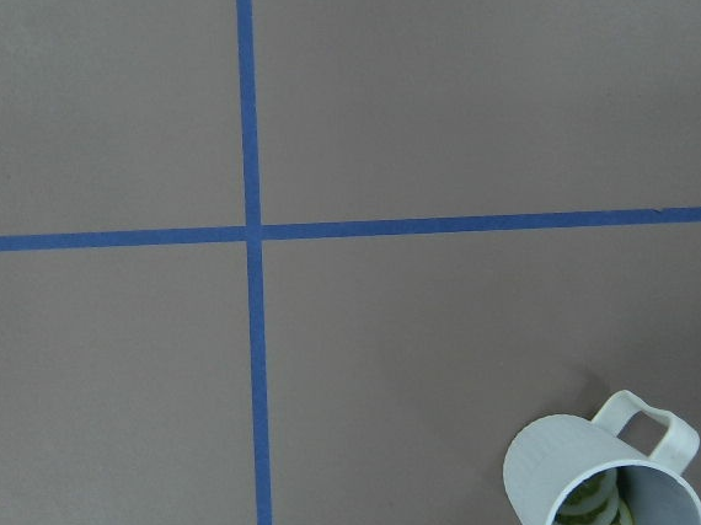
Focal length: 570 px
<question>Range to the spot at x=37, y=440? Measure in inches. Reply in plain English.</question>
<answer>The spot at x=37, y=440 is at a depth of 14.8 in.</answer>
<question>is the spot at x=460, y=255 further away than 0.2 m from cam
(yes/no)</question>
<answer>yes</answer>
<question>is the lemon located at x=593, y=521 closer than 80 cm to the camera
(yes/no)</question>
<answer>yes</answer>
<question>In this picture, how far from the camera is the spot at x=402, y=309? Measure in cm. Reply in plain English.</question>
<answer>From the lens, the spot at x=402, y=309 is about 37.2 cm away.</answer>
